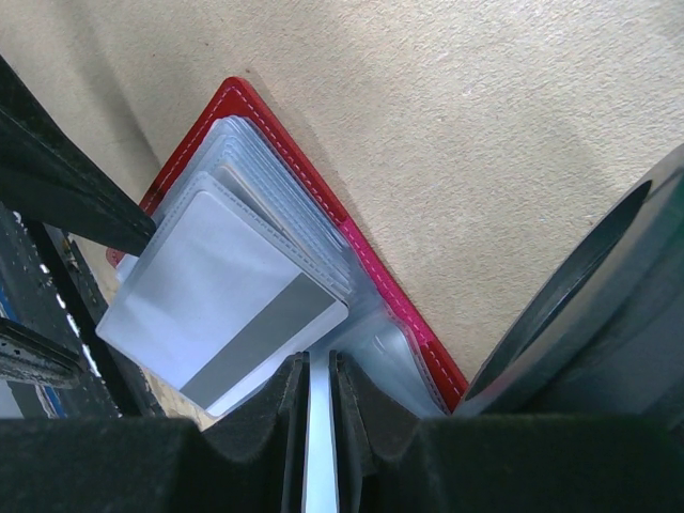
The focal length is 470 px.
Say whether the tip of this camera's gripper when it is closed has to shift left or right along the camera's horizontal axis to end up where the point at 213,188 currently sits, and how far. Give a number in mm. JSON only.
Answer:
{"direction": "left", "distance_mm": 28}

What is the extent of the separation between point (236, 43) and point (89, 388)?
0.207 m

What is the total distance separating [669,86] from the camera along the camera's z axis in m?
0.096

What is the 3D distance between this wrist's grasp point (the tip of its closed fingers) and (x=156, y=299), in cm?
6.0

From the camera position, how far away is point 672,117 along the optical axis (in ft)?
0.317

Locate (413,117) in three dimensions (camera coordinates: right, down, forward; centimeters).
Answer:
(1.9, -3.7, 12.4)

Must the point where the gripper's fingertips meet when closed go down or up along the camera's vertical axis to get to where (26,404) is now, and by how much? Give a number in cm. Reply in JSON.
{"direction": "down", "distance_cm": 6.0}

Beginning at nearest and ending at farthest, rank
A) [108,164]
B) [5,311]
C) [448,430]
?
[448,430] < [108,164] < [5,311]

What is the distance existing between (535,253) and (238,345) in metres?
0.094

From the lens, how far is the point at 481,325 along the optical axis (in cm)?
12.9

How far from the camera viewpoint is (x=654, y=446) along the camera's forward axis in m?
0.033

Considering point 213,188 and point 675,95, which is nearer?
point 675,95

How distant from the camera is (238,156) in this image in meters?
0.131

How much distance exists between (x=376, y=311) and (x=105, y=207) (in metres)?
0.088

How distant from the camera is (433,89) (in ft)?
0.393

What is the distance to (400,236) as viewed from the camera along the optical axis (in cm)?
13.5

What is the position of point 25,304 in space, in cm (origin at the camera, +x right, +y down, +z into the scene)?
(-19.0, 2.8, 26.8)

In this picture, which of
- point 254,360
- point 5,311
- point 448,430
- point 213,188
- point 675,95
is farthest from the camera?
point 5,311

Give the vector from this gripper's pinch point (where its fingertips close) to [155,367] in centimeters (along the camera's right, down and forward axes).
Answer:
(-6.2, 0.4, 2.4)

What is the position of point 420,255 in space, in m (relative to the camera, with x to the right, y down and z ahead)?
(0.022, 0.000, 0.133)

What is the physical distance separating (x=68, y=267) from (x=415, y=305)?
7.77 inches

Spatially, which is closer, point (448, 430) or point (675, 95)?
point (448, 430)

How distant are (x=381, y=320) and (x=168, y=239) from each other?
0.226 feet

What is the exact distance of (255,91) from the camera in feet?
0.485

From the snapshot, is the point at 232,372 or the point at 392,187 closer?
the point at 392,187

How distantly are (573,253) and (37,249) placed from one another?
0.260 m

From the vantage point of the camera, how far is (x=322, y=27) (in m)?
0.131
